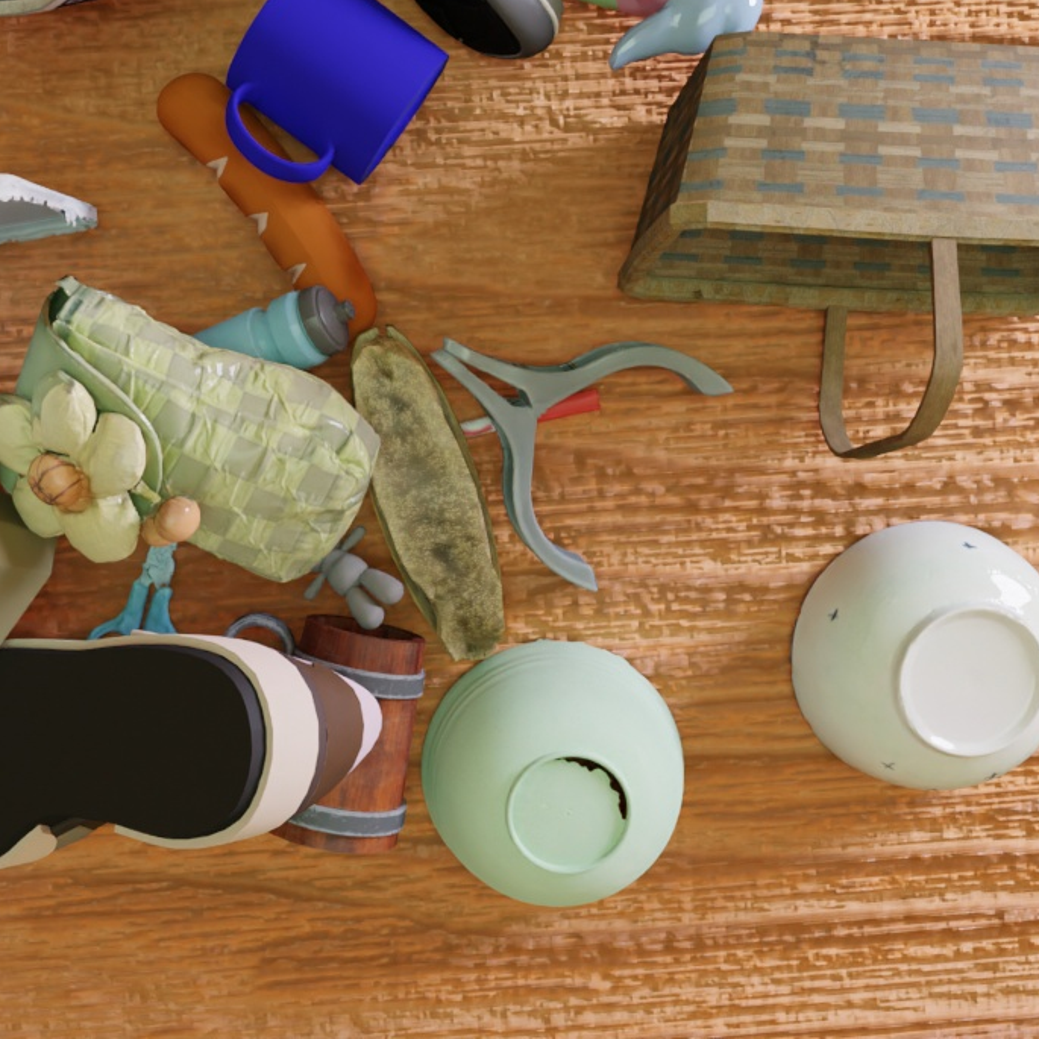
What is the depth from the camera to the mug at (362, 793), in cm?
74.8
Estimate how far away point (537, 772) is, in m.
0.72
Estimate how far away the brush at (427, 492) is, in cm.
74.6
